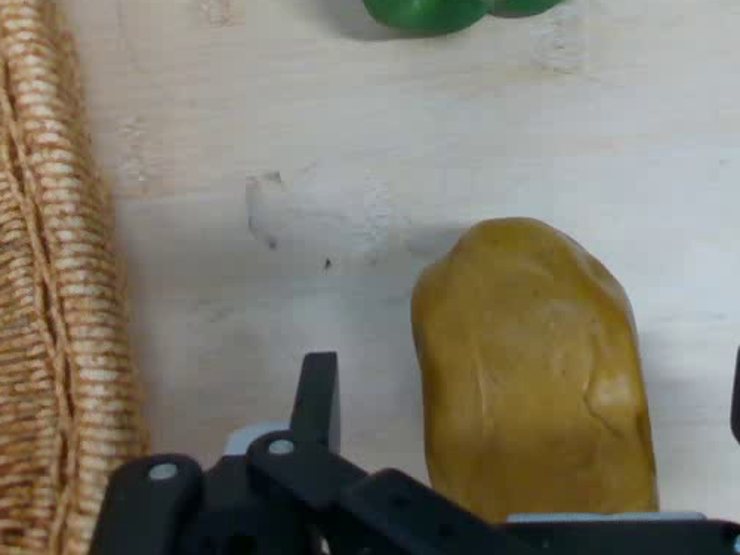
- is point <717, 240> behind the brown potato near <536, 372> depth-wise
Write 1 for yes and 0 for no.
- 1
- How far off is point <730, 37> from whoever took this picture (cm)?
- 23.0 centimeters
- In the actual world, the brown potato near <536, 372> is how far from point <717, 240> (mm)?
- 74 millimeters
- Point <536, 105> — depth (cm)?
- 23.5 centimeters
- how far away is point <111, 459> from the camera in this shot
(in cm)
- 22.6 centimeters
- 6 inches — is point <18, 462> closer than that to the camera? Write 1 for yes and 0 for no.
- 0
